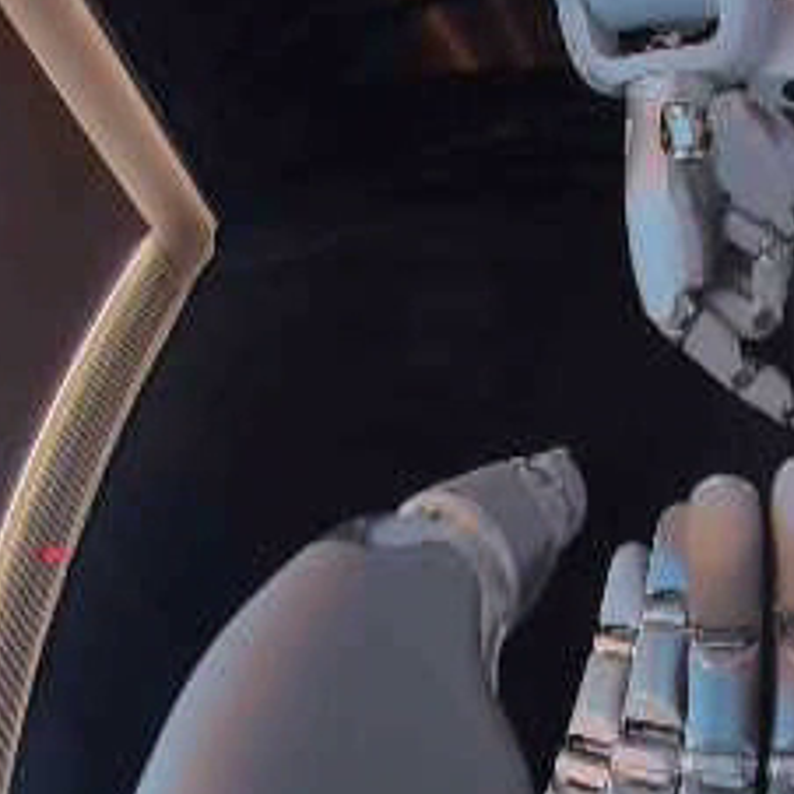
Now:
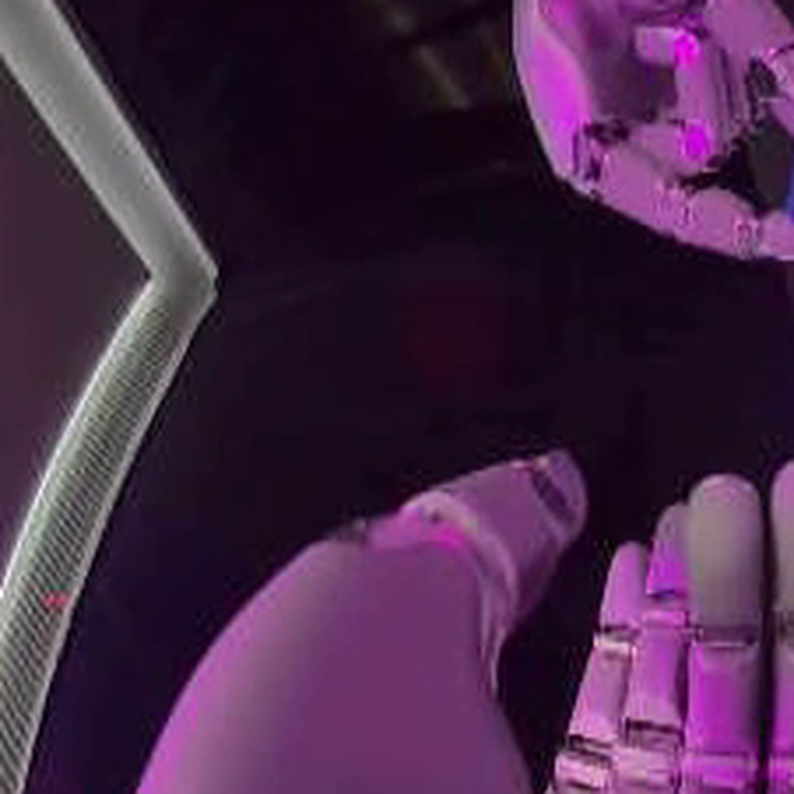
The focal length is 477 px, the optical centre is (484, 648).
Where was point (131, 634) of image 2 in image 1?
[127, 586]
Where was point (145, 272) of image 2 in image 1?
[144, 226]
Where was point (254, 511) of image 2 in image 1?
[252, 465]
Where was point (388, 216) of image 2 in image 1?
[390, 176]
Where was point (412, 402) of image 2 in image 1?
[411, 362]
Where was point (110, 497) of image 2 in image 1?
[106, 450]
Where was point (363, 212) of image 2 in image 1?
[365, 172]
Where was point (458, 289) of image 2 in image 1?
[459, 253]
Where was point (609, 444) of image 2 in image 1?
[603, 411]
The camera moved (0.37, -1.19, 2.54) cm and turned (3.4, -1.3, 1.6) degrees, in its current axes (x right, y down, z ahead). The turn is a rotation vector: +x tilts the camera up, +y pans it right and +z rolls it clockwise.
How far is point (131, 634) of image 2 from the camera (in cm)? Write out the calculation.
In image 1: (127, 586)
Lens distortion: too large to triangulate
Estimated depth: about 100.6 cm
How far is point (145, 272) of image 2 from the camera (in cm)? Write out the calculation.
In image 1: (144, 226)
Lens distortion: too large to triangulate
Estimated depth: about 126.8 cm
